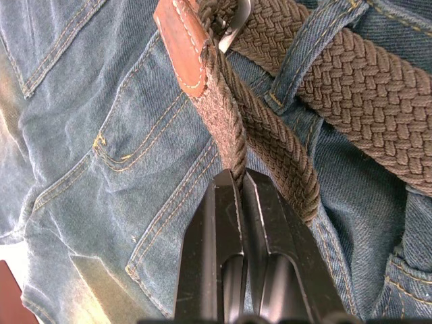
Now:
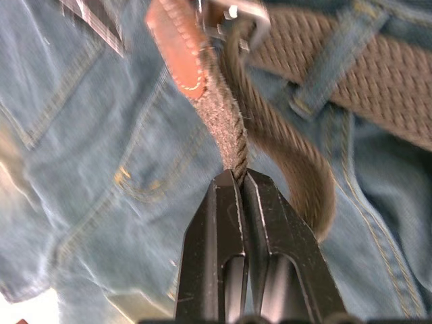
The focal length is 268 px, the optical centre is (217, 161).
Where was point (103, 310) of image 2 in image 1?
[69, 270]
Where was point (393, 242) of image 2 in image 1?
[344, 264]
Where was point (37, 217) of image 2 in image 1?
[25, 167]
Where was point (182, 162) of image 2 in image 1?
[153, 137]
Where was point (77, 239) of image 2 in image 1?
[50, 194]
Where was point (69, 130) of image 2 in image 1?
[60, 86]
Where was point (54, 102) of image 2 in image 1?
[51, 54]
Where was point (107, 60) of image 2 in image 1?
[102, 18]
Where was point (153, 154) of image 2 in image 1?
[127, 124]
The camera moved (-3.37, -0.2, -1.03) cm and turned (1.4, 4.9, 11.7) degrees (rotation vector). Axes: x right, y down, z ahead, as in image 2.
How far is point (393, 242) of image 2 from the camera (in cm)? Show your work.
Match in image 1: (344, 264)
Lens distortion: small
With the camera's turn undone = (344, 264) rotated by (-1.4, -4.9, -11.7) degrees = (336, 243)
Disparity in x = 336 - 393 = -57 px
Pixels from centre = 336 - 217 = 119 px
Depth = (focal length * move right - pixels from centre * move ahead) / disparity = (268 * (-3.37) - 119 * (-1.03)) / (-57) = (-903.16 - (-122.57)) / (-57) = -780.59 / (-57) = 13.7 cm
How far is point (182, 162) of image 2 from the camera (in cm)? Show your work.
Match in image 1: (153, 137)
Lens distortion: small
With the camera's turn undone = (153, 137) rotated by (-1.4, -4.9, -11.7) degrees = (125, 159)
Disparity in x = 125 - 182 = -57 px
Pixels from centre = 125 - 217 = -92 px
Depth = (focal length * move right - pixels from centre * move ahead) / disparity = (268 * (-3.37) - (-92) * (-1.03)) / (-57) = (-903.16 - 94.76) / (-57) = -997.92 / (-57) = 17.5 cm
